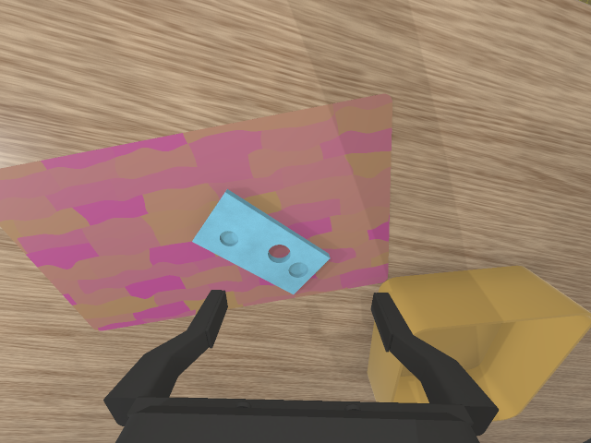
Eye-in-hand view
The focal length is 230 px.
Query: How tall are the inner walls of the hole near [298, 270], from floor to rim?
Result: 0.6 cm.
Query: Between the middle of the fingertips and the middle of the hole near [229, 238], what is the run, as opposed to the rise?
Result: 8.3 cm.
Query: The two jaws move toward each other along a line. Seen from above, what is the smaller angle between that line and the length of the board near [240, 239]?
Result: 38°.
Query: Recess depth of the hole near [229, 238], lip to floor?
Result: 0.6 cm.
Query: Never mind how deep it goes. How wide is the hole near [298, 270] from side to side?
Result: 2.5 cm.
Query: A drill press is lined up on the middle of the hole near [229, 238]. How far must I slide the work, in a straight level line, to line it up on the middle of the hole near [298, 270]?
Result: 9.7 cm.
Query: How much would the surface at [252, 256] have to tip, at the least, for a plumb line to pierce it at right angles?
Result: 0°.
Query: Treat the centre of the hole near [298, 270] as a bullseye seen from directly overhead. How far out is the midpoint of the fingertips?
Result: 9.3 cm.
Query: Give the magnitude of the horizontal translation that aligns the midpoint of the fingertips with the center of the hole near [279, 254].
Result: 6.7 cm.
